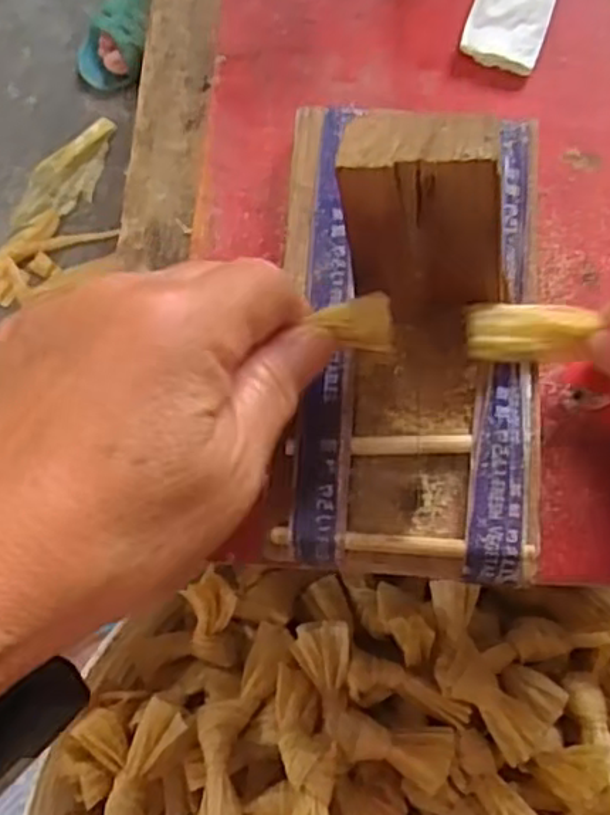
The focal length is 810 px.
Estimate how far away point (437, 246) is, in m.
0.20
